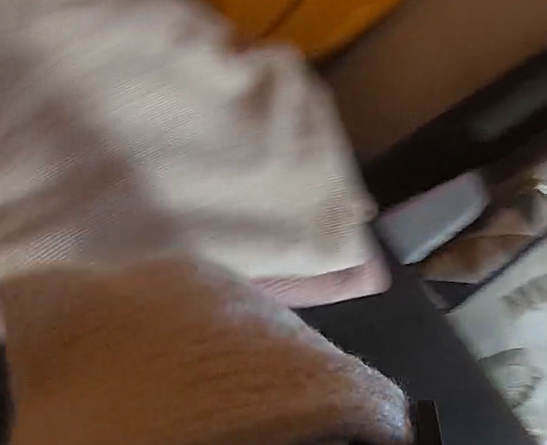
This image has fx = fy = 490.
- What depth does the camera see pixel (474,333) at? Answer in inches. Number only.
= 29.4
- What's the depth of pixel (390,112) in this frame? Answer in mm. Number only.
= 1191
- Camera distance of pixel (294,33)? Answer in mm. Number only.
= 1049
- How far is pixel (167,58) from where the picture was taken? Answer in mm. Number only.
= 277
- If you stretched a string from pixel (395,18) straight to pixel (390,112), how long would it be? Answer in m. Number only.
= 0.256
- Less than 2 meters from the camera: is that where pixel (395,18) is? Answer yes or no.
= Yes.
